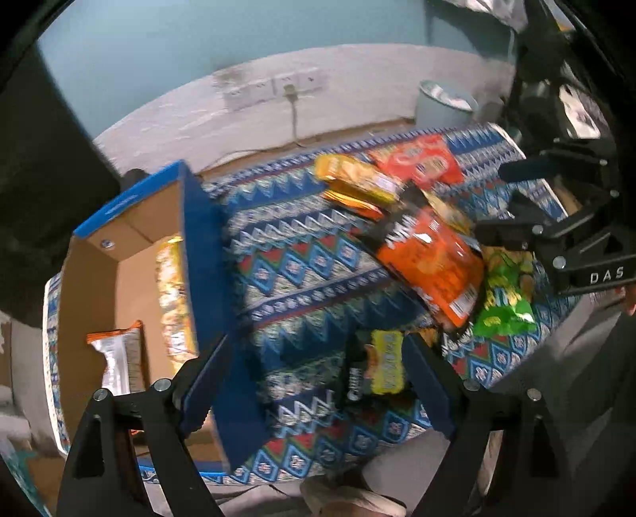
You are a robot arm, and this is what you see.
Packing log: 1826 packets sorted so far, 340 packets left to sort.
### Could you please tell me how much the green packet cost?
I can't tell what the green packet cost from the photo.

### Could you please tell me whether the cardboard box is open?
Yes, the cardboard box is open.

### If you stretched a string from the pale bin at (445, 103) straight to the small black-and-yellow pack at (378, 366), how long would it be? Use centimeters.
~84.3 cm

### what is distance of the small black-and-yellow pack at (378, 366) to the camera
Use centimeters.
~20.6 cm

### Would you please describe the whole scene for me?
Several colourful packets lie on a table covered with a patterned cloth, next to an open cardboard box with a couple of packets inside. Black robotic or gripper parts reach in from the edges of the view. Behind the table is a wall that is blue above and whitish below, with a bin near it.

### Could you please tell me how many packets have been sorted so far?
So far, 1826 packets have been sorted.

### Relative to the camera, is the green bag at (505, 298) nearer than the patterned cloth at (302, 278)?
yes

